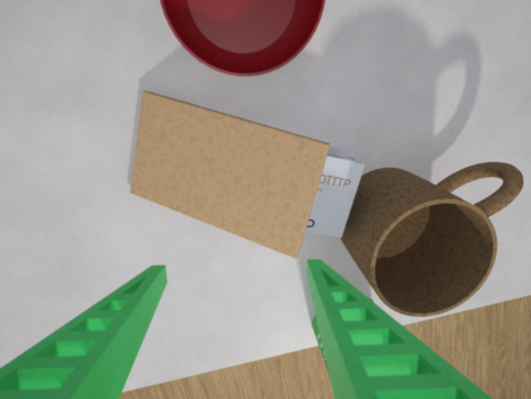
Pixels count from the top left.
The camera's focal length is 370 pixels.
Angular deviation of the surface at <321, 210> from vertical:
90 degrees
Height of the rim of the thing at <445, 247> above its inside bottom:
6.5 centimeters
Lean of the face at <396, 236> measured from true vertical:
90 degrees
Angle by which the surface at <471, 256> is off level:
90 degrees
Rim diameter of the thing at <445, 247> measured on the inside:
6.8 centimeters
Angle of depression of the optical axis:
70 degrees
